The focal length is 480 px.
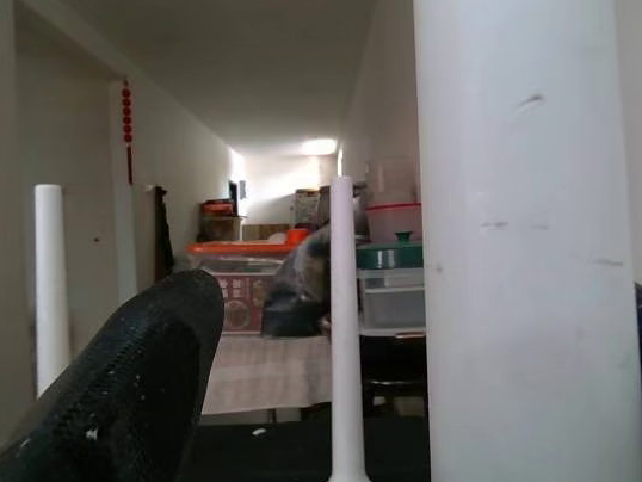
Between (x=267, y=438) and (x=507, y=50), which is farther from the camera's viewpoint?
(x=267, y=438)

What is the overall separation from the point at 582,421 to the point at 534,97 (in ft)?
0.144

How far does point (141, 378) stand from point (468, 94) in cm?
5.9

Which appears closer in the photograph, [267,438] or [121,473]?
[121,473]

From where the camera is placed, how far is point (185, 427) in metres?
0.076

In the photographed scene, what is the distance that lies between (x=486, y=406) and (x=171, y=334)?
4.7 cm

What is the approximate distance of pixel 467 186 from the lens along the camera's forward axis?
67 mm

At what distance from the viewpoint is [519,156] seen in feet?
0.208

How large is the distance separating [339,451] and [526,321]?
539 mm

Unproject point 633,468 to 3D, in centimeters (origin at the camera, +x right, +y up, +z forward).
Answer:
(4.2, -3.1, 6.5)

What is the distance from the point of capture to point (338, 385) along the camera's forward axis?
54.0 cm

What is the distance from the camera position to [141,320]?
2.87 inches

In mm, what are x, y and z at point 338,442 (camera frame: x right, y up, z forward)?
(20, -226, 553)

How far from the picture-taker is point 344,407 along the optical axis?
0.541m

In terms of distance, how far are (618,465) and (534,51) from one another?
5.6 cm

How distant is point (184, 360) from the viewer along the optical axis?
0.247ft

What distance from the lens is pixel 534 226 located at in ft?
0.209

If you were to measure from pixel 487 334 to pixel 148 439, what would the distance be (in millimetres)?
48

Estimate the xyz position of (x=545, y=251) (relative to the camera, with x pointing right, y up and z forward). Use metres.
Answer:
(0.030, -0.001, 0.064)

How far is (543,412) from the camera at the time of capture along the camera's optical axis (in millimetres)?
66
